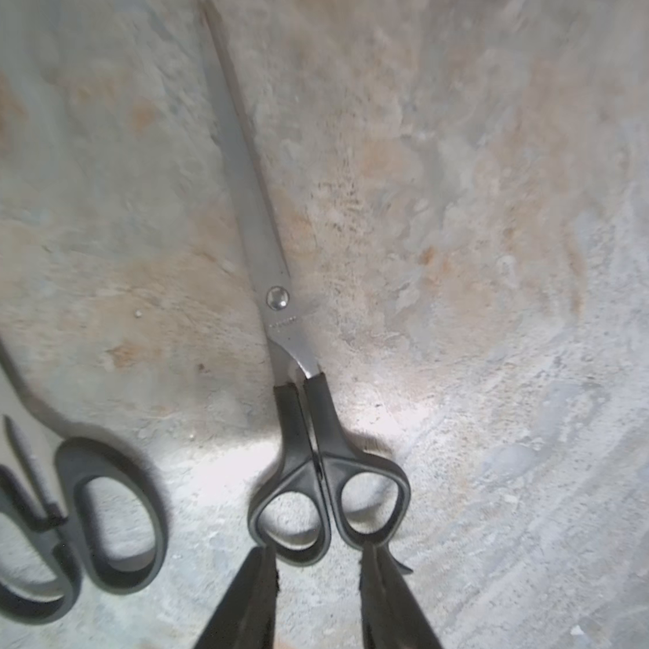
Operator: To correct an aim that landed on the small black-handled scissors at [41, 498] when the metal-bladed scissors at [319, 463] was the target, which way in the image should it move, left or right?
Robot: Right.
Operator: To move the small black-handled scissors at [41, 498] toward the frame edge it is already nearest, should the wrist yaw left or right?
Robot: Right.
